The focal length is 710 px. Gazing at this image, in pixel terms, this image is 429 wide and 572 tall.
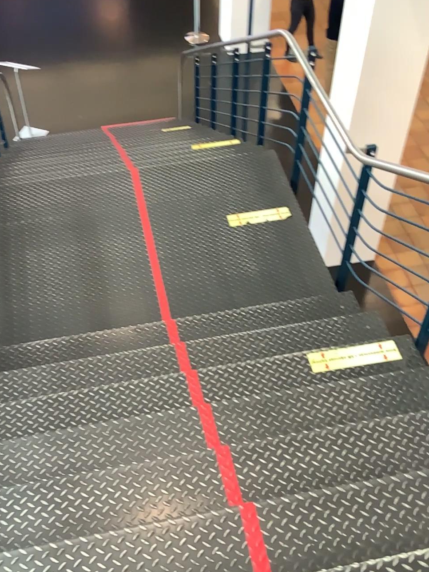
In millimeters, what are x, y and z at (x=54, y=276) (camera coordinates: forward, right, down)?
(4175, -953, -61)

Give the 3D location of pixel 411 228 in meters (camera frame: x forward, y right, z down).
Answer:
(3.25, 0.90, -0.26)

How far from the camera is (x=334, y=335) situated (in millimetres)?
3457

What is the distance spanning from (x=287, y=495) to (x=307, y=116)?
275cm

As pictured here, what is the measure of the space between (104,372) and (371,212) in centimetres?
177

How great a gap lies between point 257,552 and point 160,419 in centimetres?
115

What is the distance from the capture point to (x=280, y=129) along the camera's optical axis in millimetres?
4976

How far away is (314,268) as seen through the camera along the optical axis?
4.21 m

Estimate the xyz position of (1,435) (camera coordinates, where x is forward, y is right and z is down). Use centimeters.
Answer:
(280, -85, 60)

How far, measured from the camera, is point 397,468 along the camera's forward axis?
234 cm

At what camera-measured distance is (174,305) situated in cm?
400

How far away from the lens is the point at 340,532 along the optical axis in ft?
6.78

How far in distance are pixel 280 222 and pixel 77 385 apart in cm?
188

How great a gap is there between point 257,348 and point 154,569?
153 cm

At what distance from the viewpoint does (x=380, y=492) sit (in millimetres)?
2224

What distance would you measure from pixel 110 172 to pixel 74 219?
1.93ft

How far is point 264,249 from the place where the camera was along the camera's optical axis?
436cm

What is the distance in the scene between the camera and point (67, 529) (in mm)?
2183
